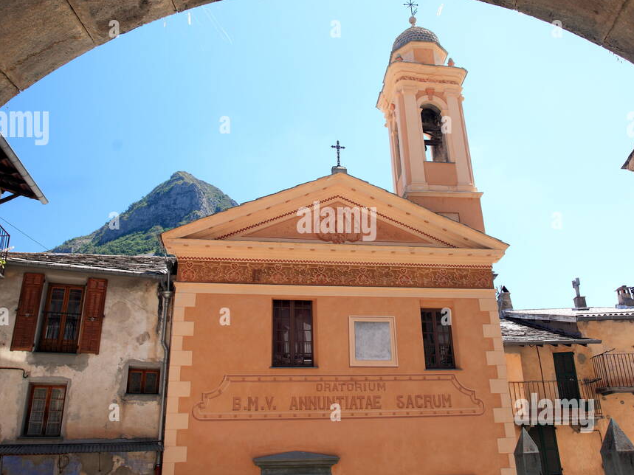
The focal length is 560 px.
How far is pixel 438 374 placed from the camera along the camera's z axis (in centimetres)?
1377

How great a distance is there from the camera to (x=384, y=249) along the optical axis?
14755mm

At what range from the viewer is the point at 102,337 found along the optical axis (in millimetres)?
14353

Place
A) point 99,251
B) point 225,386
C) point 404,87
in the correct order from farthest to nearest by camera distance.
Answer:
point 99,251 → point 404,87 → point 225,386

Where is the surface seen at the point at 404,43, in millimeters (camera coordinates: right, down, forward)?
(3252, -7204, 20841)

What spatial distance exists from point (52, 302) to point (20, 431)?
10.6 ft

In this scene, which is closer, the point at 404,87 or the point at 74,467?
the point at 74,467

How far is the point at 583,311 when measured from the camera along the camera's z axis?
25.7 meters

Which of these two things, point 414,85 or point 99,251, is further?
point 99,251

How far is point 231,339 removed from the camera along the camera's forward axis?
521 inches

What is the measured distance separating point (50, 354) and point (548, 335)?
18.2m

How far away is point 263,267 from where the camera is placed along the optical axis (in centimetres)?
1426

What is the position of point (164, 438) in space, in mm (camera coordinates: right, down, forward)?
(-3491, 4618, 12742)

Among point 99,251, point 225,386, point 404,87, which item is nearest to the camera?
point 225,386

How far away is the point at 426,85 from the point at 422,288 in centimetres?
806

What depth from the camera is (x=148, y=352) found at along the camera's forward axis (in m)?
14.4

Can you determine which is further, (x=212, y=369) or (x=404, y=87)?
(x=404, y=87)

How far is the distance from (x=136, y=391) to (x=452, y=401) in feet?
26.1

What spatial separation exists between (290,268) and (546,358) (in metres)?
12.7

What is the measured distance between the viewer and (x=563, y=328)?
914 inches

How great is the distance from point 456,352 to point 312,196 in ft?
18.7

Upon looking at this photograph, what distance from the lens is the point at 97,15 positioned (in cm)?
235

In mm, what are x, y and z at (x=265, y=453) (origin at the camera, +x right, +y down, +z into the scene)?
(-1150, 4845, 12368)
